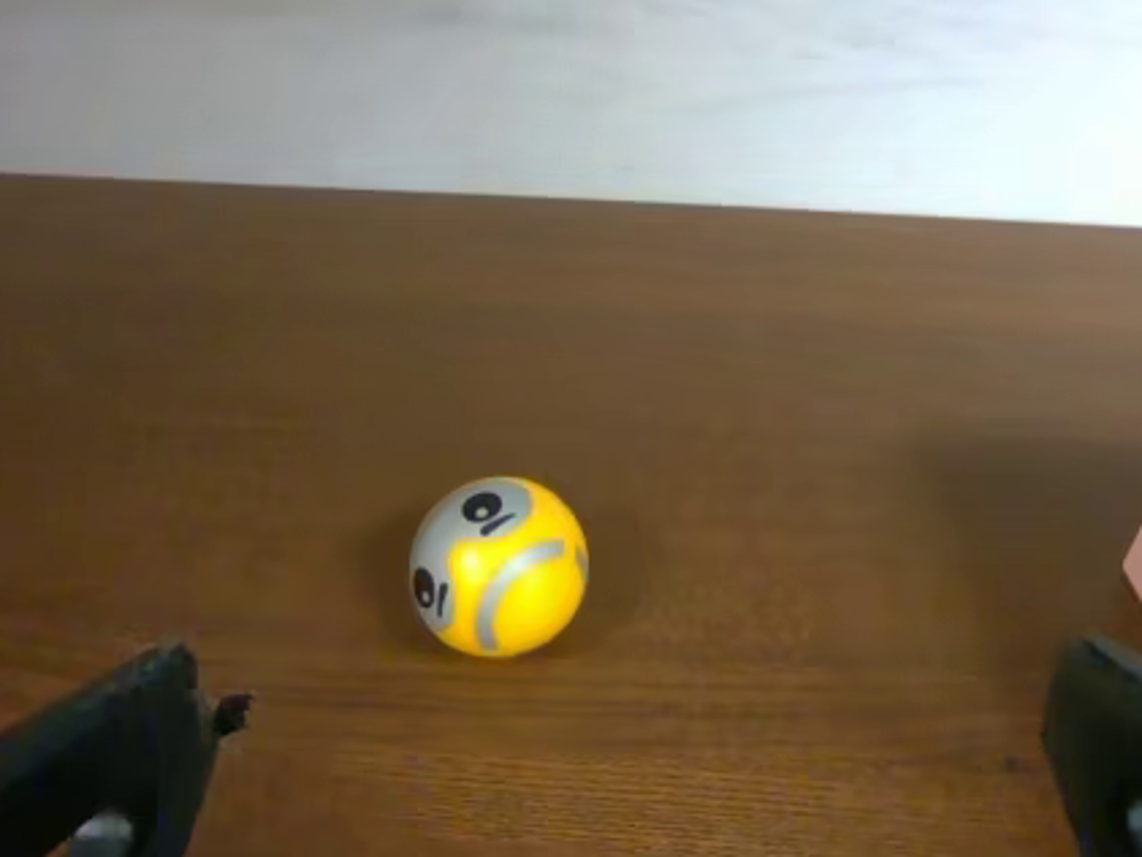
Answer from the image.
**Question:** How far is the yellow ball from me, looking through this camera, in millimeters? Reply in plain English.
**Answer:** 274 millimeters, roughly.

**Question:** How about the yellow ball, does it exceed 36 millimeters across? Write 1 for yes and 0 for no.
**Answer:** 1

